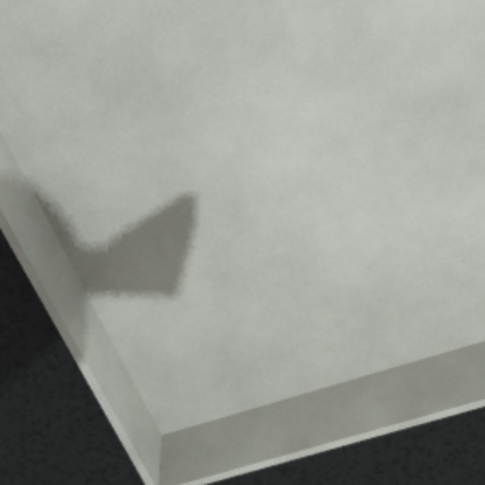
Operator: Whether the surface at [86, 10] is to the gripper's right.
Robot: nope
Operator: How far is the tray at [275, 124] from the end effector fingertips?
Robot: 18.5 cm
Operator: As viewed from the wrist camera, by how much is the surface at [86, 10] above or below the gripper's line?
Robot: up: 2.0 cm
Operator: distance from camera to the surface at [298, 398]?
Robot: 31.2 cm
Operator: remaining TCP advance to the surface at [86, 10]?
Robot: 18.2 cm
